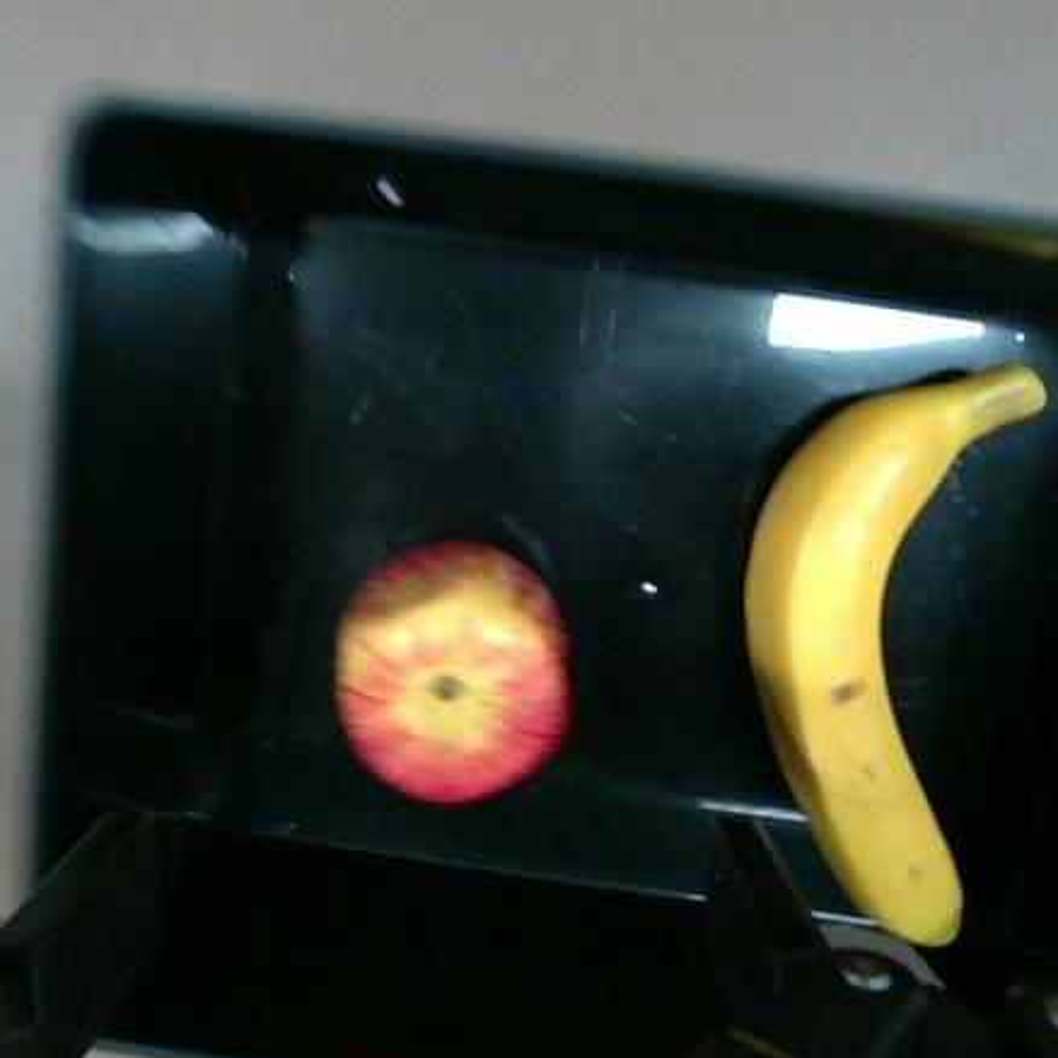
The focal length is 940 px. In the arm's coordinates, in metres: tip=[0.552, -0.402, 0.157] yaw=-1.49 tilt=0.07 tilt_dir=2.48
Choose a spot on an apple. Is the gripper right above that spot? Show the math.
Apple: at (452, 646)
Going straight down, the gripper lands at: (469, 691)
Error right in the picture ~ -0.004 m
Error up in the picture ~ 0.013 m
Picture right, in the arm's axes = (cos(yaw), sin(yaw)) = (cos(-1.49), sin(-1.49)) = (0.081, -0.997)
Picture up, in the arm's axes = (-sin(yaw), cos(yaw)) = (0.997, 0.081)
Move = error right * picture right + error up * picture up = -0.004 * (0.081, -0.997) + 0.013 * (0.997, 0.081) = (0.013, 0.005) m
New position = tip + move = (0.552, -0.402) + (0.013, 0.005) = (0.565, -0.397) m
Length of the move = sqrt(0.013**2 + 0.005**2) = 0.014 m
Lined up (within 0.02 m)? 0.014 < 0.02, so yes
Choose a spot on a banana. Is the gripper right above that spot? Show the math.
Banana: at (846, 501)
Going straight down, the gripper lands at: (469, 691)
Error right in the picture ~ 0.110 m
Error up in the picture ~ 0.047 m
Picture right, in the arm's axes = (cos(yaw), sin(yaw)) = (cos(-1.49), sin(-1.49)) = (0.081, -0.997)
Picture up, in the arm's axes = (-sin(yaw), cos(yaw)) = (0.997, 0.081)
Move = error right * picture right + error up * picture up = 0.110 * (0.081, -0.997) + 0.047 * (0.997, 0.081) = (0.056, -0.106) m
New position = tip + move = (0.552, -0.402) + (0.056, -0.106) = (0.608, -0.508) m
Length of the move = sqrt(0.056**2 + (-0.106)**2) = 0.120 m
Lined up (within 0.02 m)? 0.120 >= 0.02, so no
